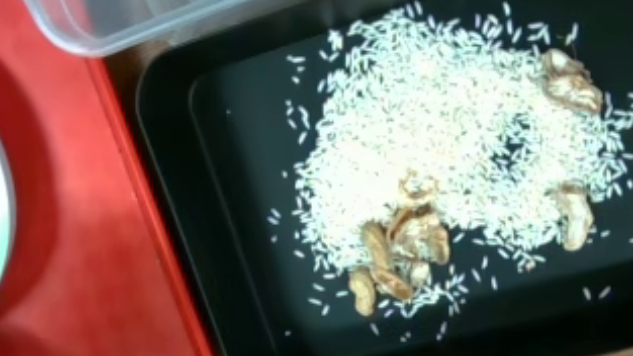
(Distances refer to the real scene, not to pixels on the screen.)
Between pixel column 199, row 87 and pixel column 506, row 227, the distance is 6.6 in.
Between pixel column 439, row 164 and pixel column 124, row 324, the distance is 7.6 in.
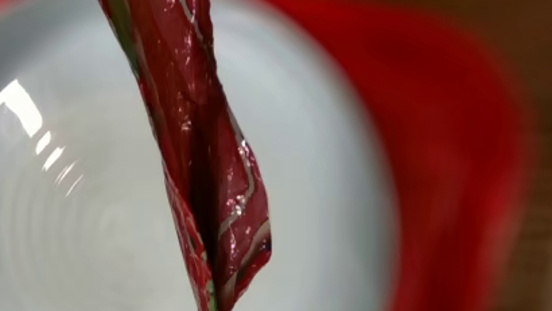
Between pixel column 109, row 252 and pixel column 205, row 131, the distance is 4.2 in.
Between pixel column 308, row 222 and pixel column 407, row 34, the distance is 2.9 in.
